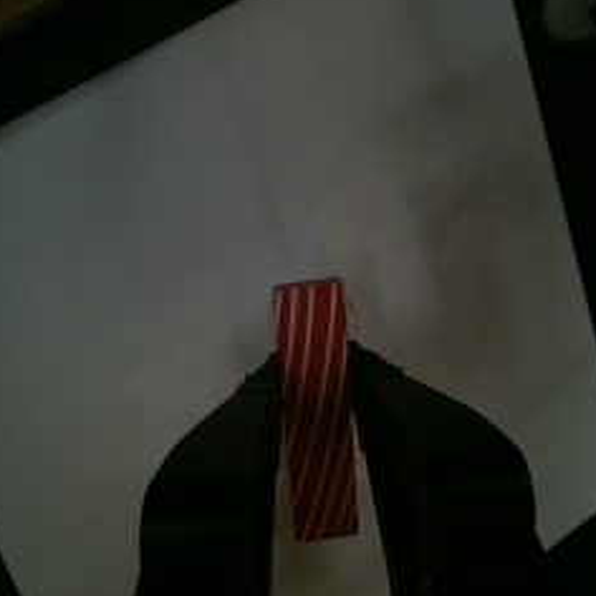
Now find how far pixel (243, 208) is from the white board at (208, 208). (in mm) 13 millimetres
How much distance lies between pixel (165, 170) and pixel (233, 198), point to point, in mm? 25 millimetres
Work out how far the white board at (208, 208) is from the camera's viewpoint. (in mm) 144 millimetres
